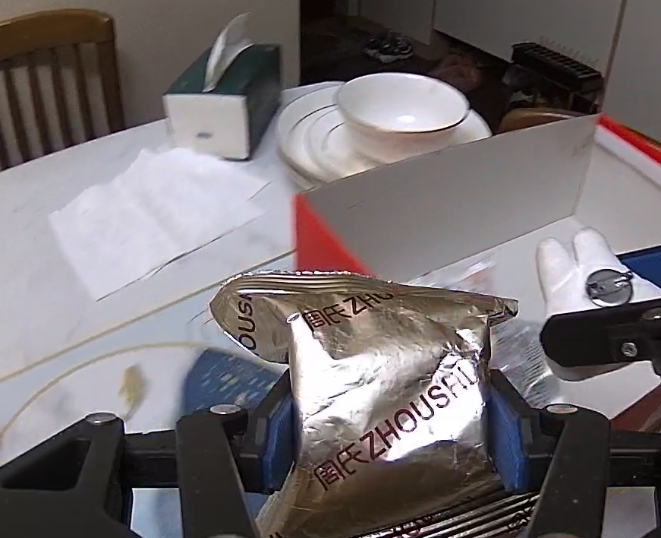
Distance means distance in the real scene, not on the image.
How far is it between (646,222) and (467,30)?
7.557 ft

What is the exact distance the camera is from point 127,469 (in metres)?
0.090

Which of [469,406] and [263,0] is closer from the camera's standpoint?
[469,406]

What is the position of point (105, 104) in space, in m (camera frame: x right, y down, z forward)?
(-0.480, -0.338, 1.099)

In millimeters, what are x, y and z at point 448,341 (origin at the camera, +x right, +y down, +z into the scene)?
(29, 18, 137)

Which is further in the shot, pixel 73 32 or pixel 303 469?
pixel 73 32

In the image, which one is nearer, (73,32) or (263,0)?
(73,32)

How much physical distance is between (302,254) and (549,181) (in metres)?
0.231

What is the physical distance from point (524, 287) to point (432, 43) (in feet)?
8.324

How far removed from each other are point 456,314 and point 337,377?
0.115 ft

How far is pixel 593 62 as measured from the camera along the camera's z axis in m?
1.898

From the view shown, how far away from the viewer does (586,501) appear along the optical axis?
0.217 ft

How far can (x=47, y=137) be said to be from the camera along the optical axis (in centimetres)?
113.1

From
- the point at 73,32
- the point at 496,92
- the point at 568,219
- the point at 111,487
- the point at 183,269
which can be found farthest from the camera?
the point at 496,92

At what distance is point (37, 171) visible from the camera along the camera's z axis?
561 millimetres

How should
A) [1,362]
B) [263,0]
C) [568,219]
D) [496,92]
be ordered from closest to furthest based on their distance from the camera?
[1,362]
[568,219]
[263,0]
[496,92]

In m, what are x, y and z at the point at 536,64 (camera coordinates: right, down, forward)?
(0.786, -0.792, 2.004)

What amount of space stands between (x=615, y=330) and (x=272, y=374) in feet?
0.836

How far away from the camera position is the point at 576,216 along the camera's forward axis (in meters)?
0.492

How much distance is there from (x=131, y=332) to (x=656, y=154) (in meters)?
0.420

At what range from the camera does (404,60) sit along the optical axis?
2653 millimetres

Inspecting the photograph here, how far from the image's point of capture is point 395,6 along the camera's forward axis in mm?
2785

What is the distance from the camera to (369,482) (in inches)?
4.89
